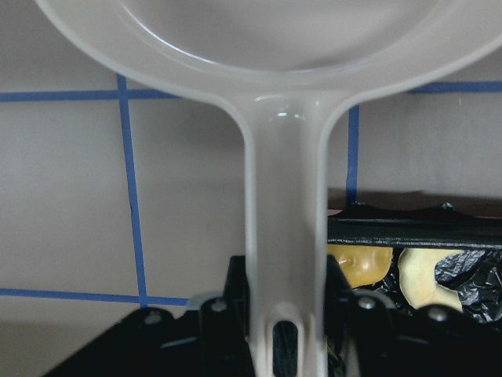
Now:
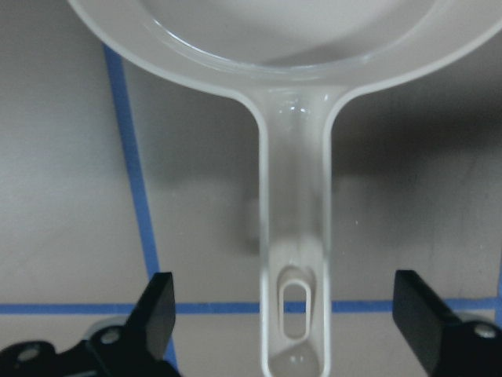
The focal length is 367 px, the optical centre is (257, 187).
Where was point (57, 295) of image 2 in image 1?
[56, 81]
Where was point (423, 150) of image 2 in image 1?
out of view
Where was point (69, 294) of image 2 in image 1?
[64, 81]
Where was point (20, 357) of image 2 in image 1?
on the gripper
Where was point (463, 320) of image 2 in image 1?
on the gripper
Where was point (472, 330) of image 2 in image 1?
on the gripper
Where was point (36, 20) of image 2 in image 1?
out of view
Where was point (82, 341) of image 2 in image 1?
on the gripper
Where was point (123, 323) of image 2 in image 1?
on the gripper
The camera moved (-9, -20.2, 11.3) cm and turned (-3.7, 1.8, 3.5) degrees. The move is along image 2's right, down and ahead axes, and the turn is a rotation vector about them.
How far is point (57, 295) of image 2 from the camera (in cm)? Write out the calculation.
In image 1: (56, 81)
Lens distortion: small
Corrected for the turn = (56, 81) rotated by (3.7, -1.8, -3.5) degrees = (29, 66)
Shift in y = 66 - 295 = -229 px
Pixels from centre = 66 - 187 = -121 px
Depth = (focal length * move down - pixels from centre * move ahead) / shift = (367 * (-20.2) - (-121) * 11.3) / (-229) = (-7413.4 - (-1367.3)) / (-229) = -6046.1 / (-229) = 26.4 cm
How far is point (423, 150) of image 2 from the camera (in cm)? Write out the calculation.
In image 1: out of view, so can't triangulate
Depth ~ 21.7 cm
